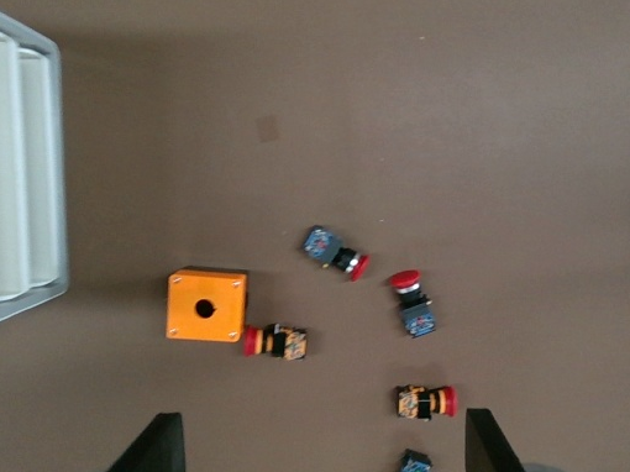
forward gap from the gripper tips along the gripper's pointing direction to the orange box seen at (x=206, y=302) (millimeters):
364
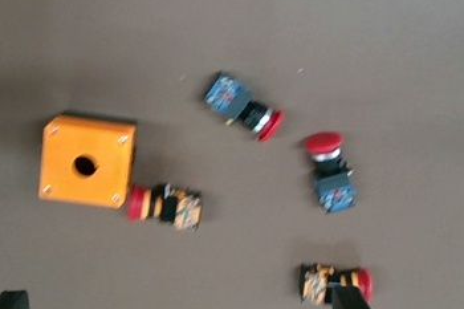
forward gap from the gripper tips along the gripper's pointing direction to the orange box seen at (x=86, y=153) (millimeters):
304
